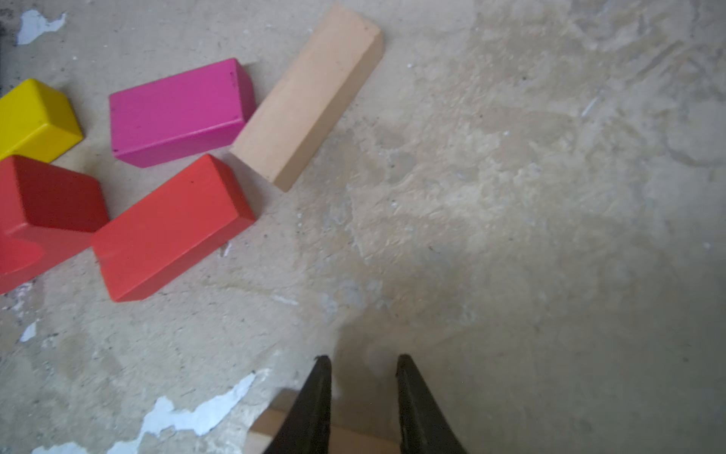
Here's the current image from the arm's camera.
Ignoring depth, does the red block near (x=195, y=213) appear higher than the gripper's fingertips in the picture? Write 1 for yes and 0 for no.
1.
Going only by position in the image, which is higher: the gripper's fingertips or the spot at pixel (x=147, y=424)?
The gripper's fingertips.
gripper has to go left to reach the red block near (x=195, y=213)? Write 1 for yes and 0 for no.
1
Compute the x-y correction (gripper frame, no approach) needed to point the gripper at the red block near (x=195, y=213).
Left by 6.6 cm, up by 4.5 cm.
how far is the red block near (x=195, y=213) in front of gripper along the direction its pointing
3.4 cm.
